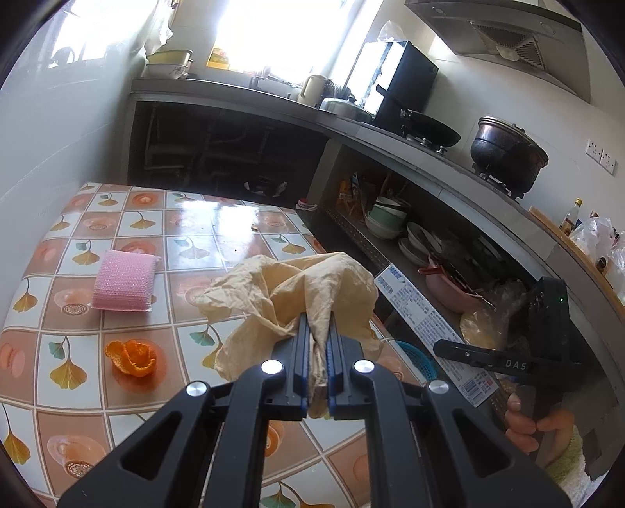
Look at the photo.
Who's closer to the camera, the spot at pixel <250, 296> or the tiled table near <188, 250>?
the spot at pixel <250, 296>
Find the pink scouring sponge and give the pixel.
<125, 287>
